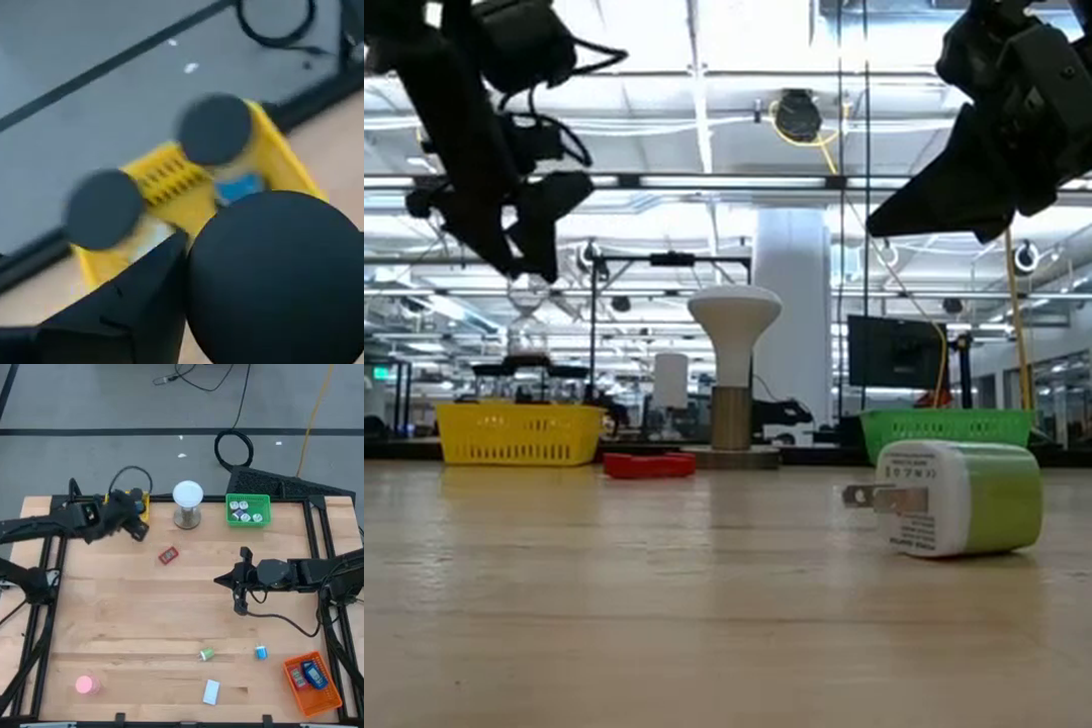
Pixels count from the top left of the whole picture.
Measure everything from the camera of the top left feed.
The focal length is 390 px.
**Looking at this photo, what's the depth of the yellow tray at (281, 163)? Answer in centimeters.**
25.5 centimeters

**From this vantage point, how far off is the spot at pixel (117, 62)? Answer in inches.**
68.0 inches

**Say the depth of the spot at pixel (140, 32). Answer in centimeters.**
177.6 centimeters

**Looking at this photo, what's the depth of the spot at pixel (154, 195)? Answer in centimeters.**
29.0 centimeters

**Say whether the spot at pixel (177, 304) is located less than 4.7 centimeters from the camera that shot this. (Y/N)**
N

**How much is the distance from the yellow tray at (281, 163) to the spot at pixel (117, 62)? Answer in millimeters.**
1593 millimeters

